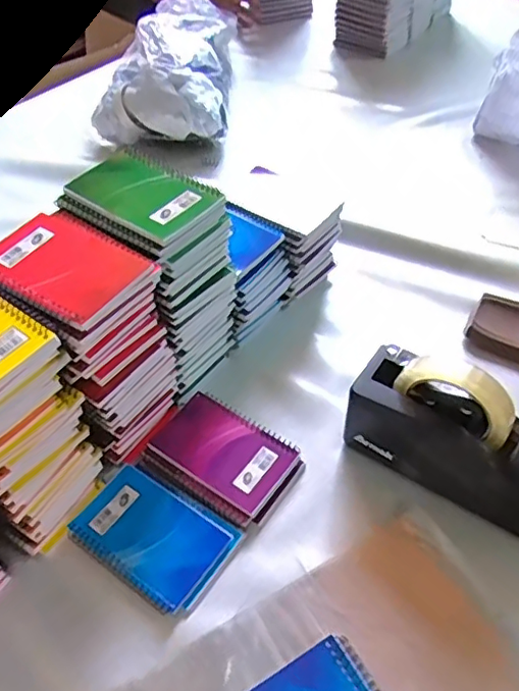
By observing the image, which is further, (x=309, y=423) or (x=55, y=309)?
(x=309, y=423)

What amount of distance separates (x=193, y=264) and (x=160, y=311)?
52 millimetres

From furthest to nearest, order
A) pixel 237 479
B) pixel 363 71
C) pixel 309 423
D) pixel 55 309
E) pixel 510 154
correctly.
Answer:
pixel 363 71
pixel 510 154
pixel 309 423
pixel 237 479
pixel 55 309

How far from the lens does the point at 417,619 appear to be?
19.25 inches

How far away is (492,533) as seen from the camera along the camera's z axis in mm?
536

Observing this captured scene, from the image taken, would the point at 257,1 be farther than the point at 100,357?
Yes

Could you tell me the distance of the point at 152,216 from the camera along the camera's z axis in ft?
1.665

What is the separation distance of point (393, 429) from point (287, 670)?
0.727ft

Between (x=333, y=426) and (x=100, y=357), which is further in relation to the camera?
(x=333, y=426)

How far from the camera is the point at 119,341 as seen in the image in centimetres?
50.6

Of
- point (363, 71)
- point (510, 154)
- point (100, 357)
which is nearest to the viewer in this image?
point (100, 357)

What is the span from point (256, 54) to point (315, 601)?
119.3 cm

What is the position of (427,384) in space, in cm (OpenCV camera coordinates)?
(15.1, 3.5, 53.0)

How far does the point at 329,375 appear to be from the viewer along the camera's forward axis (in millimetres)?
675

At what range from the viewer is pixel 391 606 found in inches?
19.49

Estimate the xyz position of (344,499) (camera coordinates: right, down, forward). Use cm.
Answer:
(8.1, 14.8, 56.3)

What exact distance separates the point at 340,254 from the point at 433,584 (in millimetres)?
455

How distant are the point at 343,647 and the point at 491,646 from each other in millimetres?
136

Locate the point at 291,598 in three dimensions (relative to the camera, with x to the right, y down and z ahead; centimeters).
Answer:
(2.7, 21.5, 50.1)

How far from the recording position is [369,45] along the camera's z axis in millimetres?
1228

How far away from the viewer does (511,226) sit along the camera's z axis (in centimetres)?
84.5

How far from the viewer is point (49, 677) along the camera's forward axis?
47.0 cm

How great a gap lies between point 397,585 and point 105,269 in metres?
0.361
